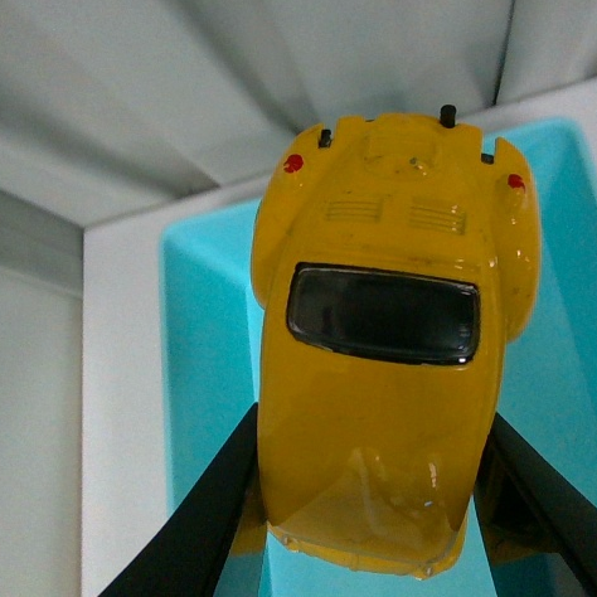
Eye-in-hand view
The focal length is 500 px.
Give me the width of the yellow beetle toy at [383, 369], please. Measure in cm.
Answer:
3.6 cm.
Length of the yellow beetle toy at [383, 369] (longest side)? Measure in cm.
Answer:
7.8 cm.
